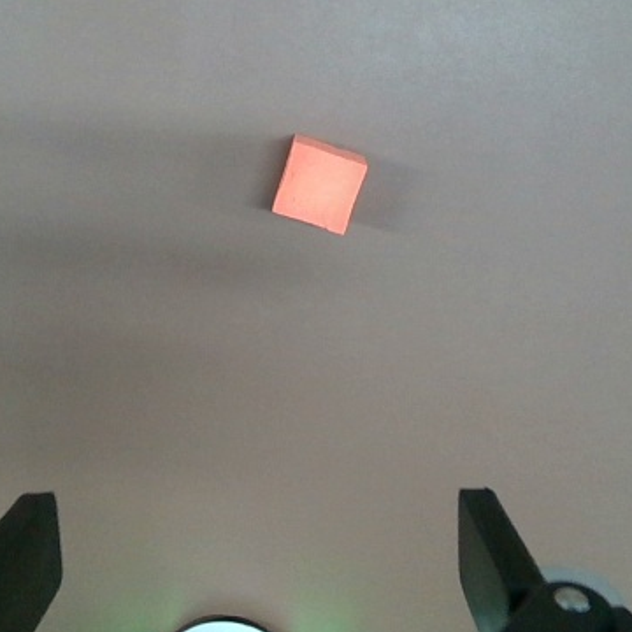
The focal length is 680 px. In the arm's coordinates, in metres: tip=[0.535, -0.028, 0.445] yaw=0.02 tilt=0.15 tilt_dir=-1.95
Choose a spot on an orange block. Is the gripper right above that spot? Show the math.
Orange block: pixel (322, 181)
Spot straight below the gripper: (314, 201)
Error right in the picture: about 0.006 m
Error up in the picture: about 0.016 m
Picture right, in the arm's axes = (cos(yaw), sin(yaw)) = (cos(0.02), sin(0.02)) = (1.000, 0.020)
Picture up, in the arm's axes = (-sin(yaw), cos(yaw)) = (-0.020, 1.000)
Move = error right * picture right + error up * picture up = 0.006 * (1.000, 0.020) + 0.016 * (-0.020, 1.000) = (0.006, 0.016) m
New position = tip + move = (0.535, -0.028) + (0.006, 0.016) = (0.541, -0.012) m
Distance to move = sqrt(0.006^2 + 0.016^2) = 0.017 m
Lined up (within 0.02 m)? 0.017 < 0.02, so yes
